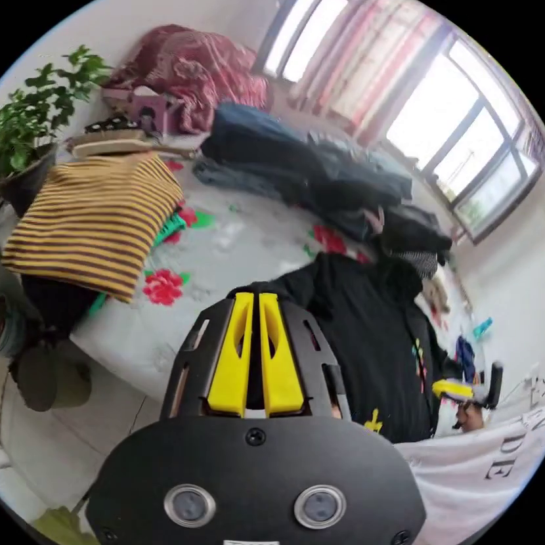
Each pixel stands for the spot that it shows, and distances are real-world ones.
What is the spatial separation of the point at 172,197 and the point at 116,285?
0.856 feet

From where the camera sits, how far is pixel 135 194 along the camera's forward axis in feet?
0.987

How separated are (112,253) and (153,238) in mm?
100

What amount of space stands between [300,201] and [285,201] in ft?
0.215

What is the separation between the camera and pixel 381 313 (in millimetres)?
599

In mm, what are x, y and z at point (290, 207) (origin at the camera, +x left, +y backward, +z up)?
(-79, -773, 282)

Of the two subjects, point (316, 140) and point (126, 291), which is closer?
point (126, 291)

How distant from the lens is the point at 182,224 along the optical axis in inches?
19.21

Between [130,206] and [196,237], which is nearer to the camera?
[130,206]

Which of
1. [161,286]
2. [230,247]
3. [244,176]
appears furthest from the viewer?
[244,176]

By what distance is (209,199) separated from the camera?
0.628m

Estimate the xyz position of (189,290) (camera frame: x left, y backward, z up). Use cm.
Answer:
(20.4, -42.2, -4.1)

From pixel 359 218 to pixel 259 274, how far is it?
0.504 metres

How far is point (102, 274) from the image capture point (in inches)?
9.48

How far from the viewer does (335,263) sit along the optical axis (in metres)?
0.648

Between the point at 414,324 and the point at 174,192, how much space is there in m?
1.024

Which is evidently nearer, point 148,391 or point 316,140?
point 148,391

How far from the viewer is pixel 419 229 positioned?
0.697 metres

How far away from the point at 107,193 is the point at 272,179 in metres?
0.605

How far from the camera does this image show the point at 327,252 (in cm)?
68.3

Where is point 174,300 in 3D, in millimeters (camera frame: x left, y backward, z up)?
(233, -394, -62)

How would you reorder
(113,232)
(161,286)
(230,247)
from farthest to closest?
(230,247) → (161,286) → (113,232)

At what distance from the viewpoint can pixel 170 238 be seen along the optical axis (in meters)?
0.485
